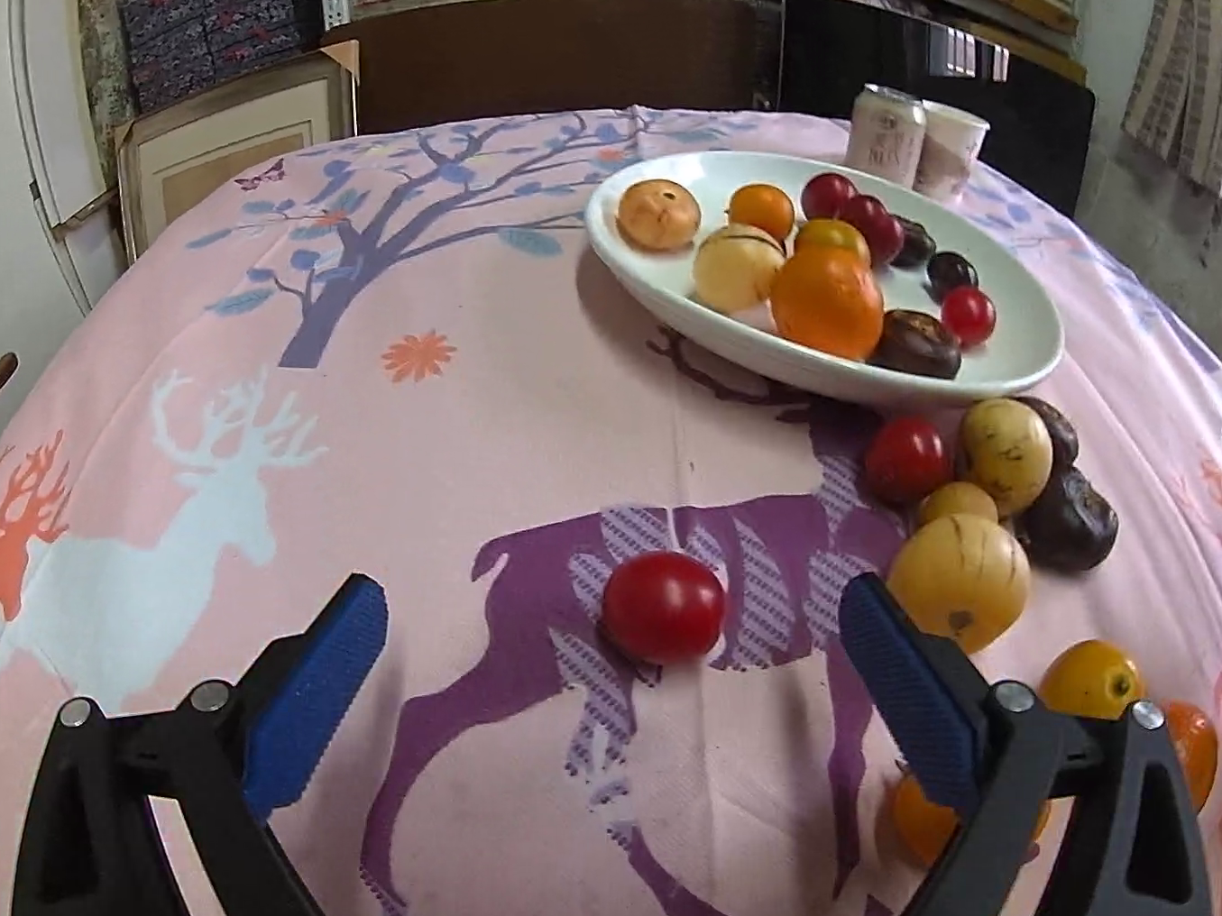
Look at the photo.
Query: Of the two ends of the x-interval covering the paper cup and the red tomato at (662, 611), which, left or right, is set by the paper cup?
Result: Right
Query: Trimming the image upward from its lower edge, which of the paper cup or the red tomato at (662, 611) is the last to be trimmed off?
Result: The paper cup
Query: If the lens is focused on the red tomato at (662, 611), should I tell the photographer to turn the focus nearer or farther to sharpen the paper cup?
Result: Farther
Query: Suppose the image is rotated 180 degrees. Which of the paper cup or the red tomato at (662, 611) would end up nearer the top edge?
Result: The red tomato
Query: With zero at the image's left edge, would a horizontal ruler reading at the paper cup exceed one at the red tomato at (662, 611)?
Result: Yes
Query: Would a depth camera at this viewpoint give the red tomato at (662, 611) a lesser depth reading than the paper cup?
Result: Yes
